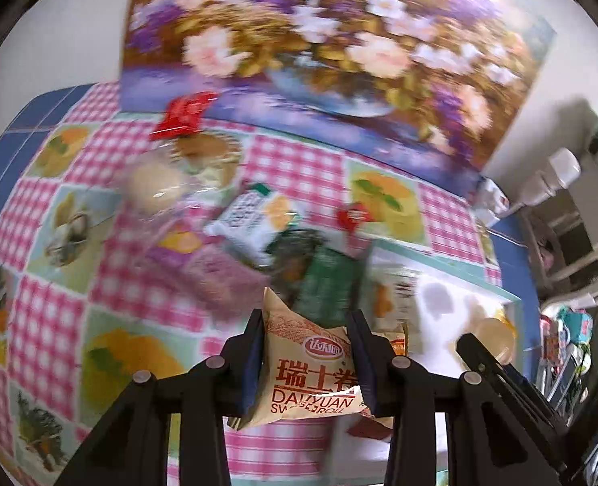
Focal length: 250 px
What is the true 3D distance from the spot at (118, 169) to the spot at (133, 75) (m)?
Roughly 0.154 metres.

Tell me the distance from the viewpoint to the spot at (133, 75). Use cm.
Roughly 23.3 centimetres.

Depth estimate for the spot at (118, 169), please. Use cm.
Roughly 23.2 centimetres.

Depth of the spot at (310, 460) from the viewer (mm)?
Roughly 153 millimetres.

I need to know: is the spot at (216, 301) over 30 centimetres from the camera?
No.

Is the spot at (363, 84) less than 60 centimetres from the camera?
Yes.

